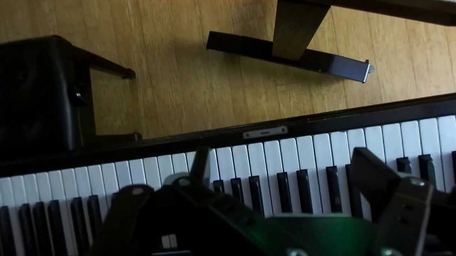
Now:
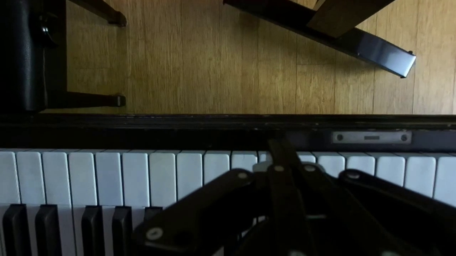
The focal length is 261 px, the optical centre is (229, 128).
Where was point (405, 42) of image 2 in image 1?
[364, 52]
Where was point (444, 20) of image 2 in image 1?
[393, 29]
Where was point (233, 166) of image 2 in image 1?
[188, 159]
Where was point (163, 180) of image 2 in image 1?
[152, 172]
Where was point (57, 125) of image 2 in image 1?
[94, 152]
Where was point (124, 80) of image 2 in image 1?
[139, 121]
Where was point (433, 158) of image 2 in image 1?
[293, 138]
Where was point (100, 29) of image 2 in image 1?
[116, 83]
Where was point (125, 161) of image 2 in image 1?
[131, 165]
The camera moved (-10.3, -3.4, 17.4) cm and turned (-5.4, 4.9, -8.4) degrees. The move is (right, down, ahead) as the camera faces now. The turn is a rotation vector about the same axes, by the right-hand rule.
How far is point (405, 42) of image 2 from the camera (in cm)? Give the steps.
In image 1: (364, 52)
Lens distortion: small
Without the rotation = (364, 52) rotated by (5.4, -4.9, 8.4) degrees = (351, 47)
Shift in x = 351 − 405 = -54 px
Pixels from centre = 351 − 229 = 122 px
Depth = (focal length × move right − pixels from centre × move ahead) / shift = (261 × (-10.3) − 122 × 17.4) / (-54) = (-2688.3 − 2122.8) / (-54) = -4811.1 / (-54) = 89.1 cm
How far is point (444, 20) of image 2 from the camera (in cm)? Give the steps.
In image 1: (393, 29)
Lens distortion: small
Without the rotation = (393, 29) rotated by (5.4, -4.9, 8.4) degrees = (383, 29)
Shift in x = 383 − 444 = -61 px
Pixels from centre = 383 − 229 = 154 px
Depth = (focal length × move right − pixels from centre × move ahead) / shift = (261 × (-10.3) − 154 × 17.4) / (-61) = (-2688.3 − 2679.6) / (-61) = -5367.9 / (-61) = 88.0 cm
